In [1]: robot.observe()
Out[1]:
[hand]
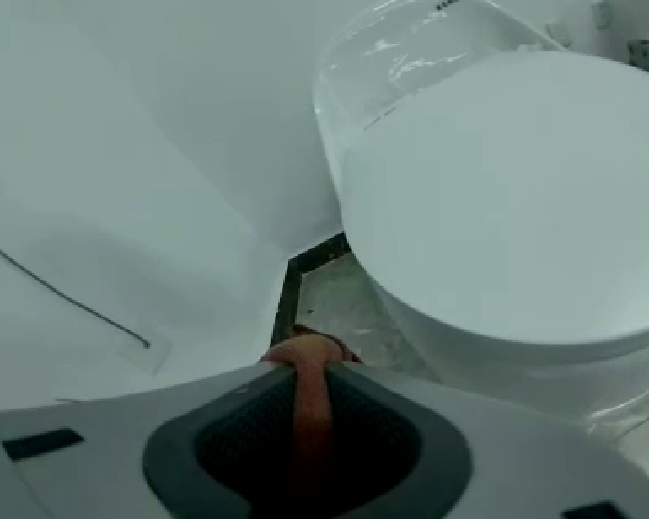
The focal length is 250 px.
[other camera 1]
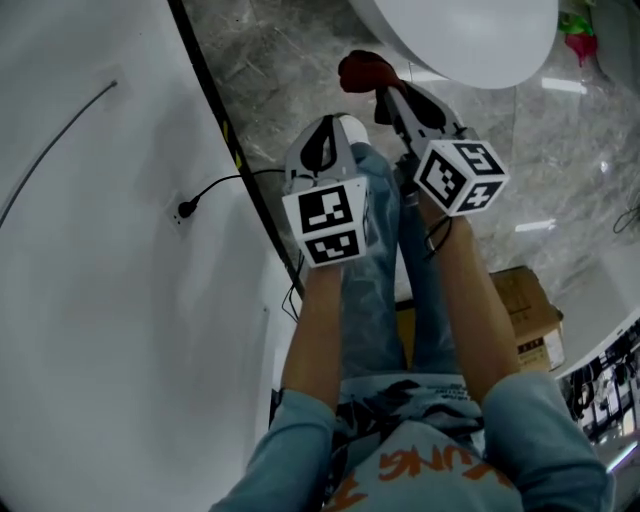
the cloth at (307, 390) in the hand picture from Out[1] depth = 10 centimeters.
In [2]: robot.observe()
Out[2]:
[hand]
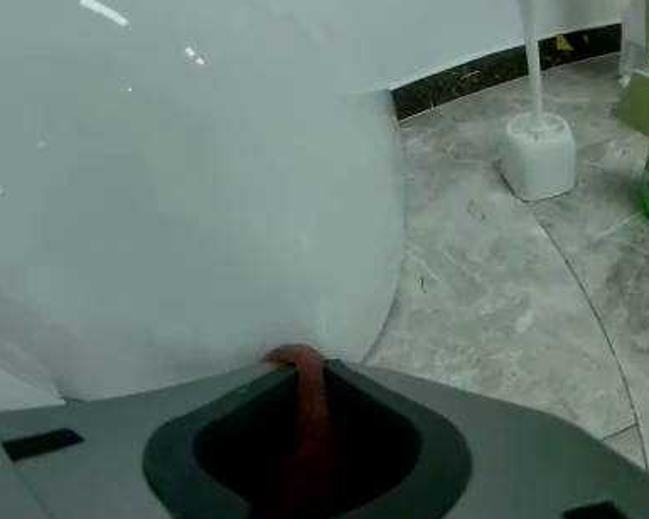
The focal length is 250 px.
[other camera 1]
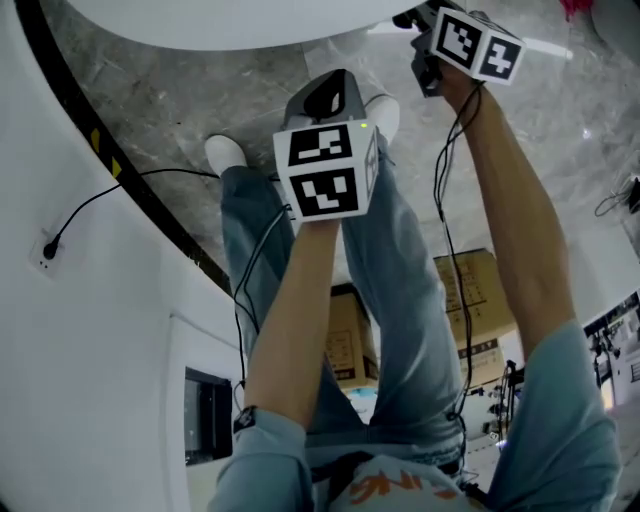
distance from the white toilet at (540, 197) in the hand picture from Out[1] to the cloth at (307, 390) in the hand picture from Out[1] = 16 centimeters.
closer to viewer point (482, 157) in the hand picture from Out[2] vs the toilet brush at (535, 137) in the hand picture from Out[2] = The toilet brush at (535, 137) in the hand picture from Out[2].
